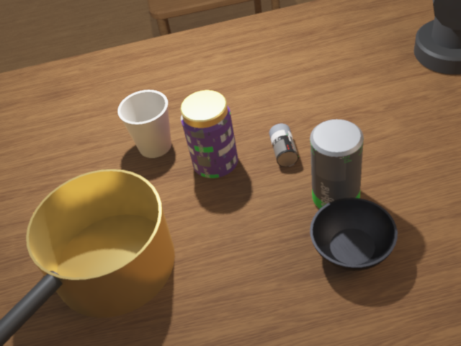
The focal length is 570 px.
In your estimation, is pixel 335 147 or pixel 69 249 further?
pixel 69 249

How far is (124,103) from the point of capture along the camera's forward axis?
871 mm

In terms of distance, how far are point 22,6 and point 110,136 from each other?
2.25 meters

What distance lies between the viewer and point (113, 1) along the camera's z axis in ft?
9.15

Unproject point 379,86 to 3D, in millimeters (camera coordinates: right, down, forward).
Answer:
(248, -143, 943)

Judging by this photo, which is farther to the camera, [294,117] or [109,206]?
[294,117]

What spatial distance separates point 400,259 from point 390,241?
2.9 centimetres

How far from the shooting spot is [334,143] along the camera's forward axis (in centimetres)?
70.0

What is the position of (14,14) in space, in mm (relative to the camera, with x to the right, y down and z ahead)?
(-1081, -793, 2834)

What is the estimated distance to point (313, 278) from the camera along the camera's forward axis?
0.72m

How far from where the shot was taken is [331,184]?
0.73m

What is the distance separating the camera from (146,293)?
712mm

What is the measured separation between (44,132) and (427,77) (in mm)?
654

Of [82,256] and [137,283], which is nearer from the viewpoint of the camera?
[137,283]

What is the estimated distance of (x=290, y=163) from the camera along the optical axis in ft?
2.77

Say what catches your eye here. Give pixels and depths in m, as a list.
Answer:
- can [336, 161]: 0.697 m
- cup [152, 130]: 0.847 m

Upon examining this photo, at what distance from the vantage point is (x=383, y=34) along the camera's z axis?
1.04 metres

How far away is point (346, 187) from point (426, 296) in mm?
164
